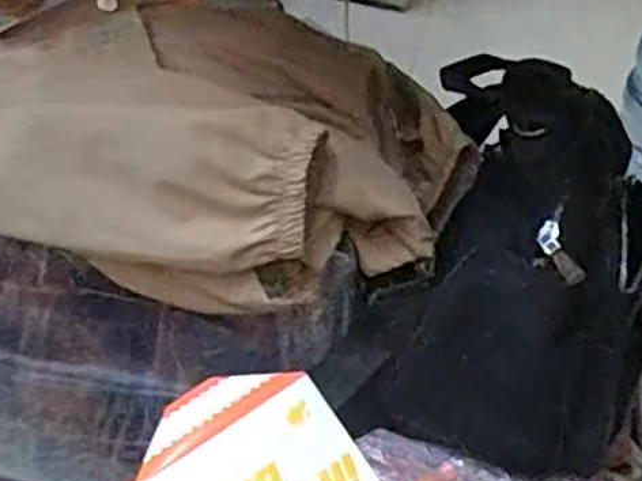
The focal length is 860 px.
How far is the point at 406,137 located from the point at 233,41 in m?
0.158

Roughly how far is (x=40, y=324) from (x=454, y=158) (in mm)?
353

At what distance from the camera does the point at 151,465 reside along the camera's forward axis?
0.414 metres

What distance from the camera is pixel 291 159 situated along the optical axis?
1.837ft

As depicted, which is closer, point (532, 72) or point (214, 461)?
point (214, 461)

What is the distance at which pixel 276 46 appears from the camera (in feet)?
2.209

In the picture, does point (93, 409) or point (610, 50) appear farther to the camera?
point (610, 50)

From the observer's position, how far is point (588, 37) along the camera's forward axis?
6.912 feet

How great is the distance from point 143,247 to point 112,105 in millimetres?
101

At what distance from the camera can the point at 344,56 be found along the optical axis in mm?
693

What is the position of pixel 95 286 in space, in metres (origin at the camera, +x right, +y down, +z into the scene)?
(-0.171, 0.035, 0.648)

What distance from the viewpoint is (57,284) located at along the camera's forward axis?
651mm

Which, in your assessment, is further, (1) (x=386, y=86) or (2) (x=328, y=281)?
(1) (x=386, y=86)

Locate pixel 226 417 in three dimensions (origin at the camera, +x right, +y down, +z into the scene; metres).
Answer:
(-0.048, 0.090, 0.435)

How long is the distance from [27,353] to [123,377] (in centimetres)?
8.1

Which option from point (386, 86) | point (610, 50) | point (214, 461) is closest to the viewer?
point (214, 461)

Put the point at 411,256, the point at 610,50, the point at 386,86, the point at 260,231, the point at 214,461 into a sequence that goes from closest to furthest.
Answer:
1. the point at 214,461
2. the point at 260,231
3. the point at 411,256
4. the point at 386,86
5. the point at 610,50

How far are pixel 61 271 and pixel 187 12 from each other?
0.735ft

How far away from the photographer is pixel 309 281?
61.3 centimetres

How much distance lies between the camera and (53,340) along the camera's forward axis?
2.257 ft

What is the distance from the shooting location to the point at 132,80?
0.590m

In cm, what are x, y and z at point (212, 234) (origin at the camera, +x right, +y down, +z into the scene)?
(-7.3, -0.4, 57.7)

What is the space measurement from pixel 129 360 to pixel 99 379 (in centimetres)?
3.8
